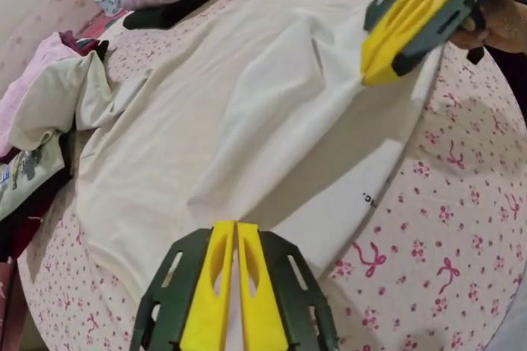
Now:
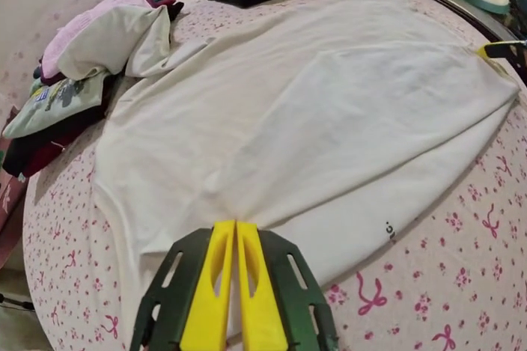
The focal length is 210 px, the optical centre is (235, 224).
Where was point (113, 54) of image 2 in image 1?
[59, 113]
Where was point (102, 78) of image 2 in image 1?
[57, 140]
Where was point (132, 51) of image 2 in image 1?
[76, 105]
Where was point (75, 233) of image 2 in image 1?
[86, 297]
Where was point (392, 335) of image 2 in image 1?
[401, 284]
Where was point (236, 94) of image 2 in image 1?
[192, 119]
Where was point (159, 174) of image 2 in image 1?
[148, 217]
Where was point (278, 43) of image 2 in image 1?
[212, 56]
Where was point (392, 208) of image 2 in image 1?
[364, 178]
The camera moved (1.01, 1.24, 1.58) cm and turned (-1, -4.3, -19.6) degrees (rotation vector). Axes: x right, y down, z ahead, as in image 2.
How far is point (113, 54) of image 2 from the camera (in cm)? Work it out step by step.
Same point in image 1: (59, 113)
Lens distortion: too large to triangulate
Estimated depth ≈ 26.0 cm
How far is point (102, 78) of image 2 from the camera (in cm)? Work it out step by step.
Same point in image 1: (57, 140)
Lens distortion: too large to triangulate
Estimated depth ≈ 27.3 cm
